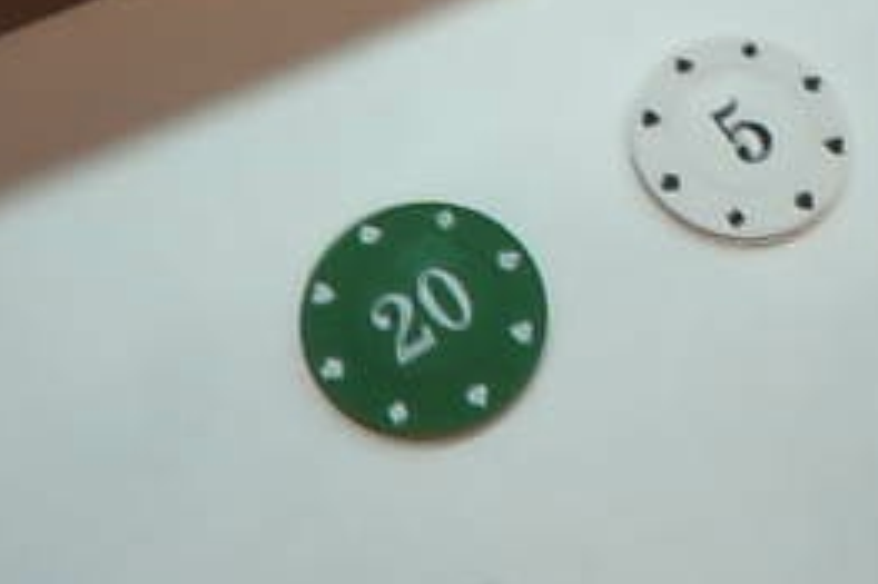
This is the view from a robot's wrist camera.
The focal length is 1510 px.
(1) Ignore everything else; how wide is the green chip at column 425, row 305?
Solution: The real width of the green chip at column 425, row 305 is roughly 1.5 inches.
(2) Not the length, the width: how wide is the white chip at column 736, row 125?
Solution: The white chip at column 736, row 125 is roughly 1.5 inches across.
